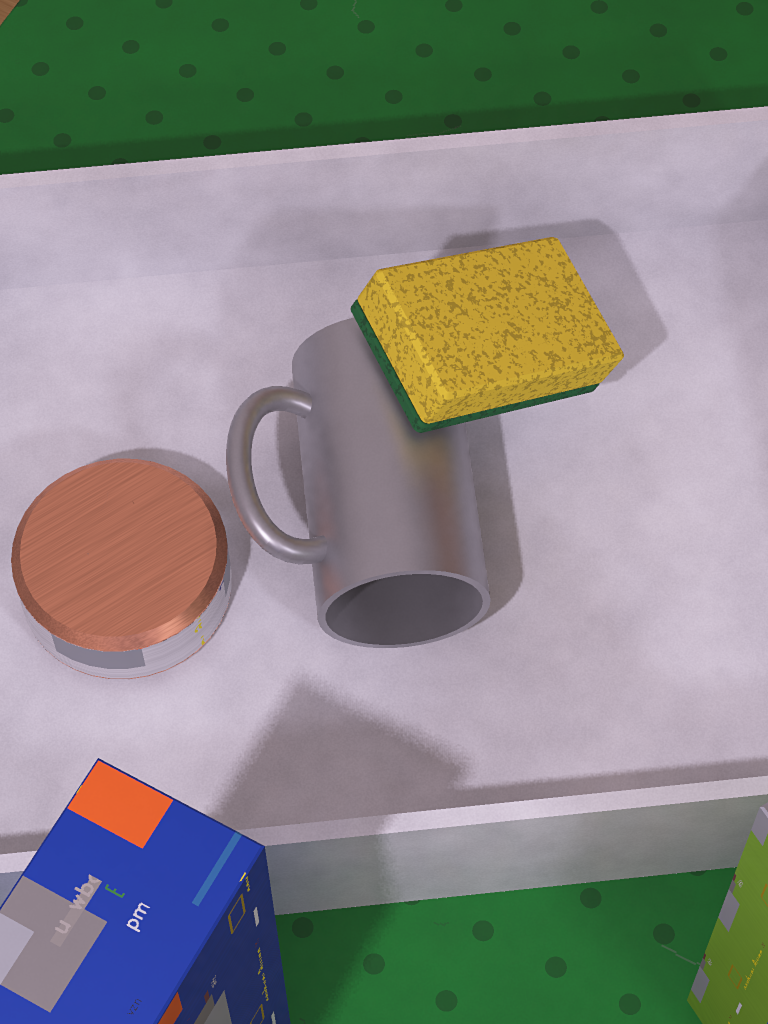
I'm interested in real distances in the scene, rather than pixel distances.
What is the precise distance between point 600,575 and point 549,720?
0.068m

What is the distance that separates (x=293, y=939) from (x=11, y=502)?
8.70 inches

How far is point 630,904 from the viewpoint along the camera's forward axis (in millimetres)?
878

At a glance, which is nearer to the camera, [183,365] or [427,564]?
[427,564]

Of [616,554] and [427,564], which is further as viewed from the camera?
[616,554]

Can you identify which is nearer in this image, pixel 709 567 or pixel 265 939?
pixel 265 939

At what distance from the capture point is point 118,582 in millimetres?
902

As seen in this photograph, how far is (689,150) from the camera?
97.3cm

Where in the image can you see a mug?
(369,500)

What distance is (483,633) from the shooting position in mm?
929

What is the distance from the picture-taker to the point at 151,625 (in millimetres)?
893

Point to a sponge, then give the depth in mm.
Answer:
(485, 332), 900 mm

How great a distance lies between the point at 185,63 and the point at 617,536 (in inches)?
12.25

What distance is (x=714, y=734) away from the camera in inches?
35.74

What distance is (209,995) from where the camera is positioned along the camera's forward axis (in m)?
0.704

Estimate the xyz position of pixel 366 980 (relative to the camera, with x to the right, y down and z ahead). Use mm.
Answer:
(-7, 174, 865)

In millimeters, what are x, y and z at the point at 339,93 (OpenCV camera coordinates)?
(-20, -191, 1062)

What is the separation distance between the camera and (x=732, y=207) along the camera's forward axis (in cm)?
101.3

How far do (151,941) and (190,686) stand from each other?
0.256 meters
